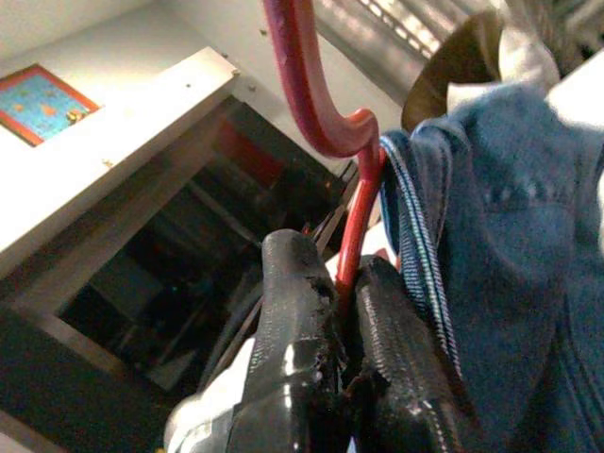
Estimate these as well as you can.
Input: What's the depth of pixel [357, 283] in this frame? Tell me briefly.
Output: Pixel [357, 283] lies at roughly 0.082 m from the camera.
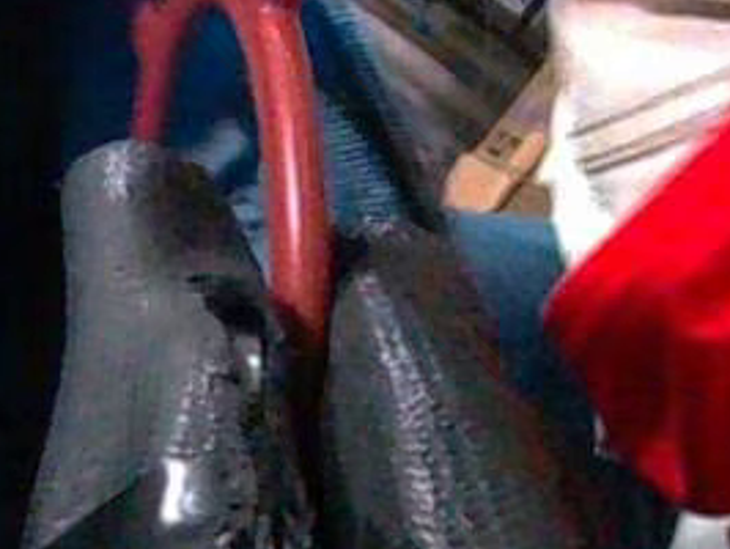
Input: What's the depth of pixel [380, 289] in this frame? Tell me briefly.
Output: Pixel [380, 289] lies at roughly 0.078 m from the camera.
